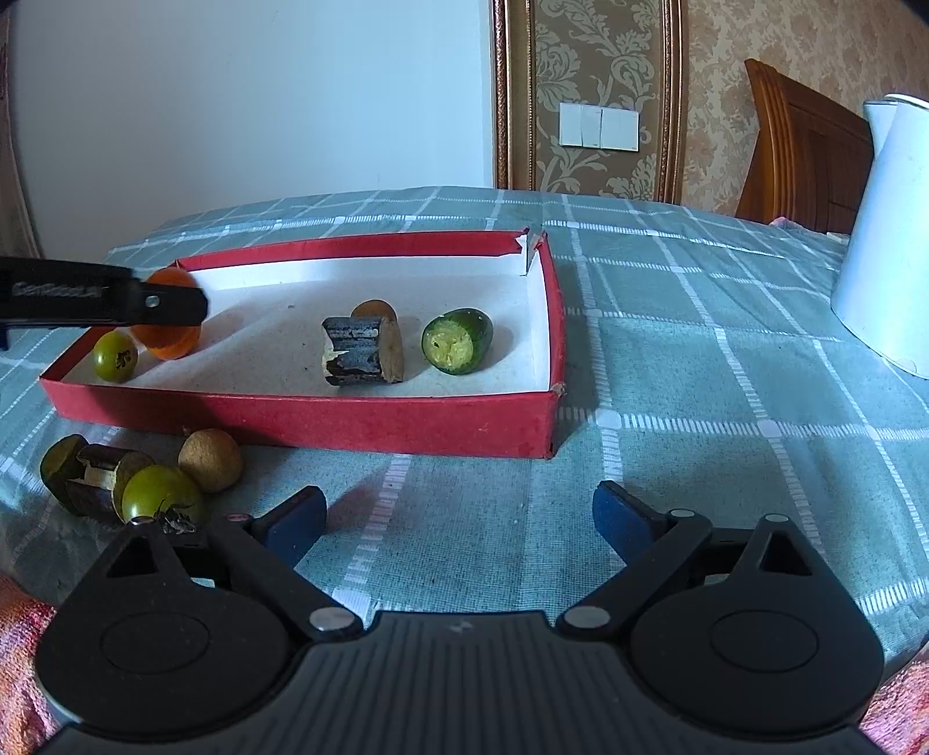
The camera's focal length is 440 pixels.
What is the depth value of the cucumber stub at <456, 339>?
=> roughly 206 mm
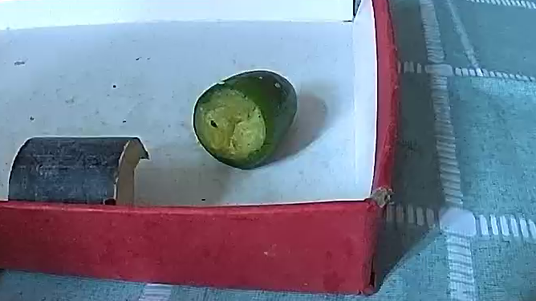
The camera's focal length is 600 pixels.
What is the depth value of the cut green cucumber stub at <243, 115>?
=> roughly 200 mm
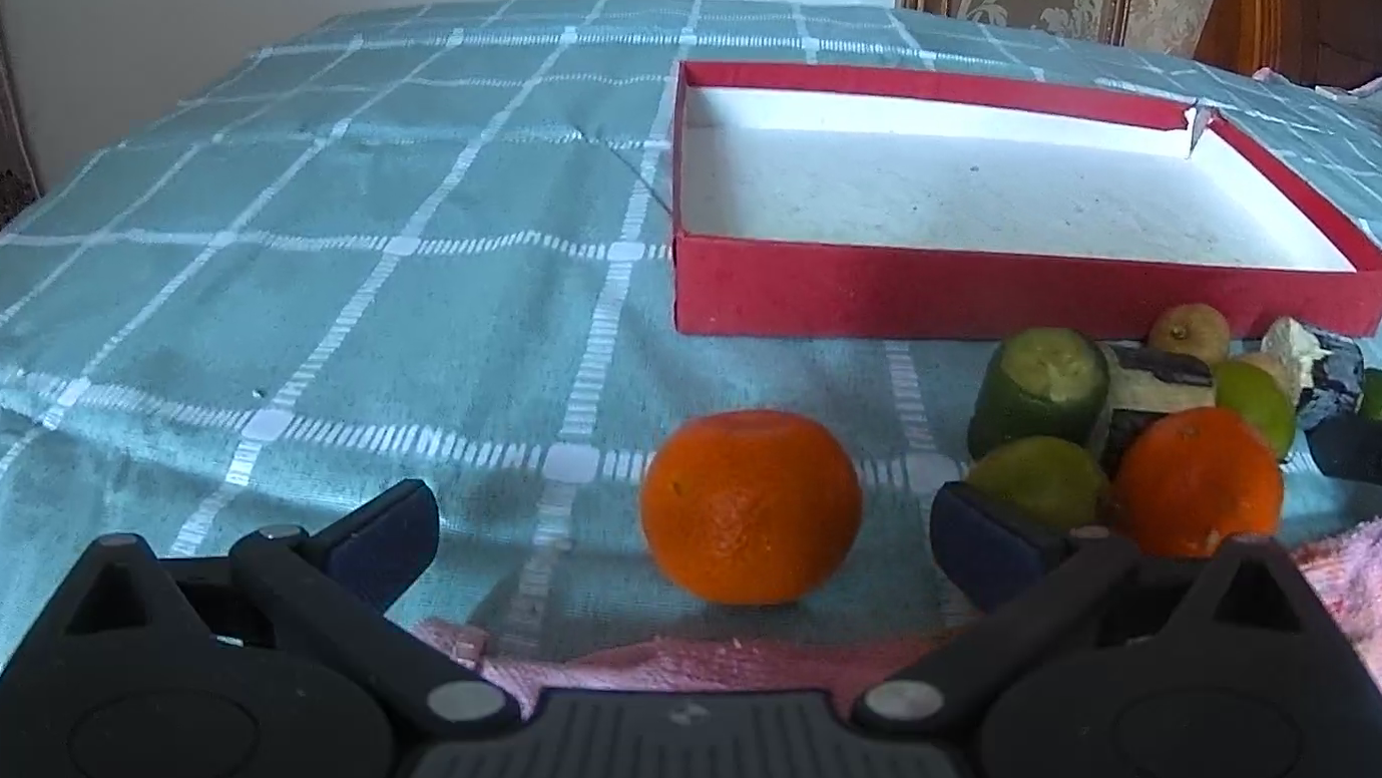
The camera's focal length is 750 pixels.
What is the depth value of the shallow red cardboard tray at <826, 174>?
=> roughly 320 mm
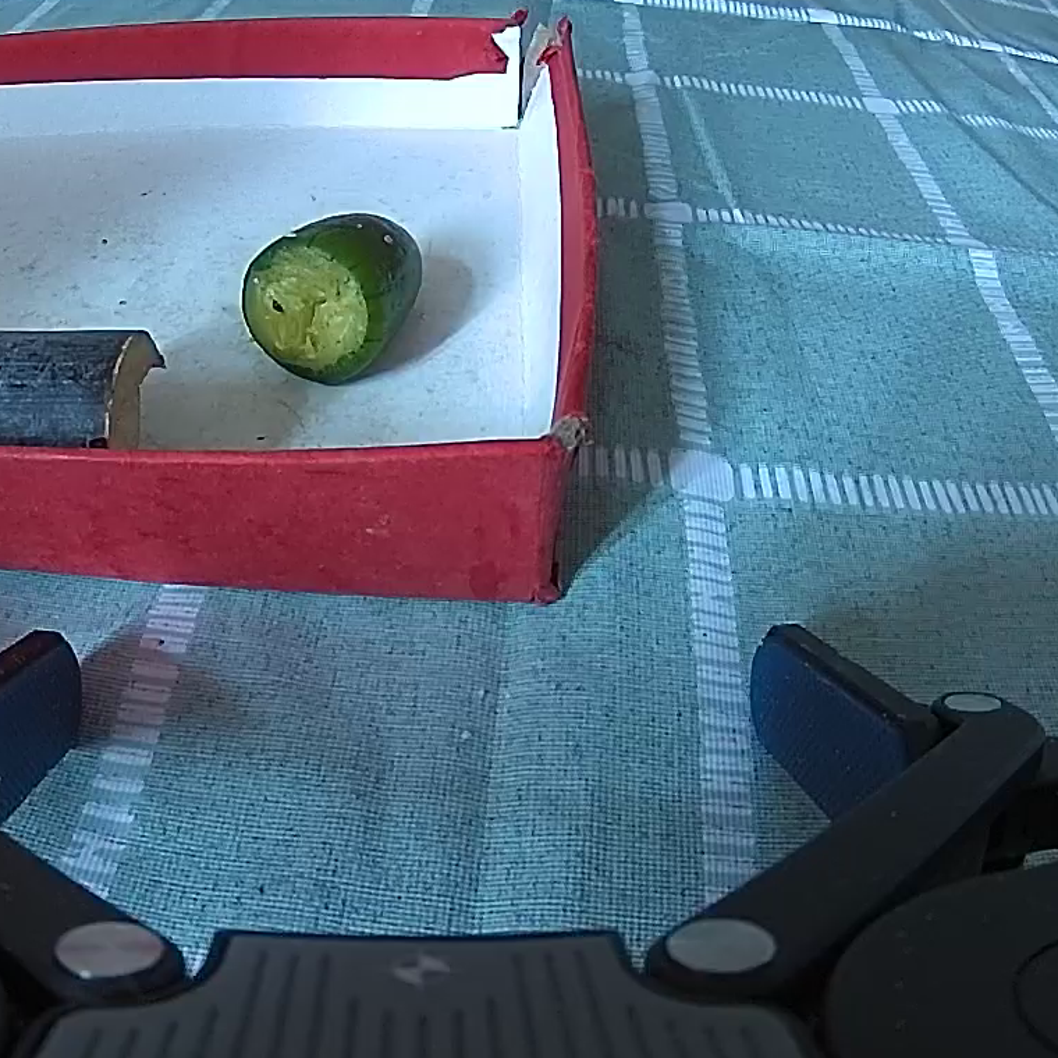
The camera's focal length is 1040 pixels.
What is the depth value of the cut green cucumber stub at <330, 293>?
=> roughly 200 mm
